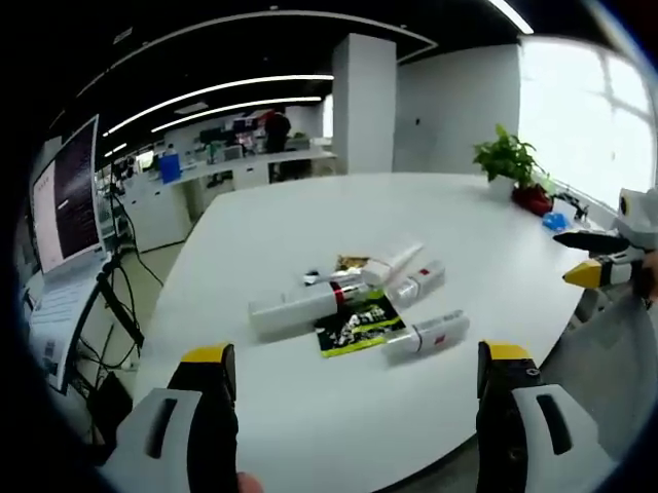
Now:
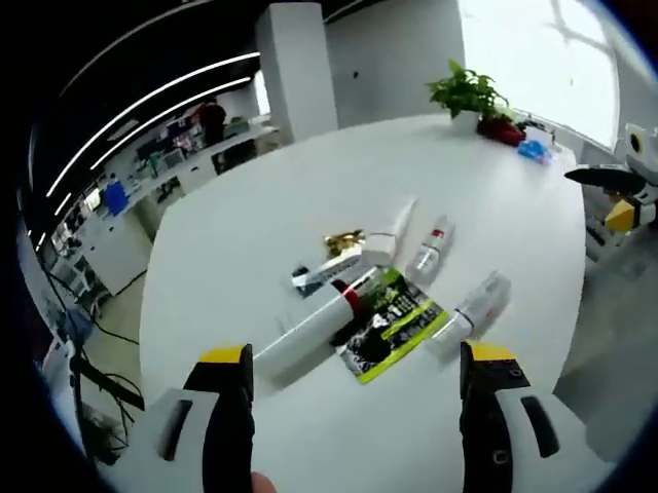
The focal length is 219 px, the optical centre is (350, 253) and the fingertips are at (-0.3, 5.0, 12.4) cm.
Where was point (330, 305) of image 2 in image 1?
[322, 297]
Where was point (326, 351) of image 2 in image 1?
[308, 328]
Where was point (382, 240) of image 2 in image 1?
[379, 267]
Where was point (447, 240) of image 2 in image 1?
[431, 279]
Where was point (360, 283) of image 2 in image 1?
[349, 290]
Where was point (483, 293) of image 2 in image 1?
[441, 322]
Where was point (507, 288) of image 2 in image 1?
[465, 326]
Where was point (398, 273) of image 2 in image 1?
[383, 293]
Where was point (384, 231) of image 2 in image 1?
[383, 261]
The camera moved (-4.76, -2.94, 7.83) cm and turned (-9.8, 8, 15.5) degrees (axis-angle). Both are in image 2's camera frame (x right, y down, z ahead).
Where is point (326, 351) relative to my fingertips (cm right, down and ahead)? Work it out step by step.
Match in image 1: (308, 328)
Lens distortion: small
Without the rotation = (308, 328) rotated by (9.8, -8, -15.5) degrees = (295, 302)
Parallax in y = 302 - 351 = -49 px
Pixels from centre = 302 - 253 = 49 px
Depth = (focal length * move down - pixels from centre * move ahead) / parallax = (219 * (-2.94) - 49 * 7.83) / (-49) = (-643.86 - 383.67) / (-49) = -1027.53 / (-49) = 21.0 cm
Right of the camera: about -2.5 cm
Down from the camera: about 10.2 cm
From the fingertips = (right, down, depth) - fingertips = (-2.5, 10.2, 21.0) - (-0.3, 5.0, 12.4) = (-2.2, 5.2, 8.6) cm
Would the fingertips close on that exact spot? no
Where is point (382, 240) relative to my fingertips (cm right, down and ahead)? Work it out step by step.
Match in image 1: (379, 267)
Lens distortion: small
Without the rotation = (379, 267) rotated by (9.8, -8, -15.5) degrees = (346, 226)
Parallax in x = 346 - 382 = -36 px
Pixels from centre = 346 - 350 = -4 px
Depth = (focal length * move right - pixels from centre * move ahead) / parallax = (219 * (-4.76) - (-4) * 7.83) / (-36) = (-1042.44 - (-31.32)) / (-36) = -1011.12 / (-36) = 28.1 cm
Right of the camera = (x - centre x) * depth / focal length = (382 - 350) * 28.1 / 219 = 4.1 cm
Down from the camera = (y - centre y) * depth / focal length = (240 - 253) * 28.1 / 219 = -1.7 cm
From the fingertips = (right, down, depth) - fingertips = (4.1, -1.7, 28.1) - (-0.3, 5.0, 12.4) = (4.4, -6.7, 15.7) cm
Would the fingertips close on that exact spot? no
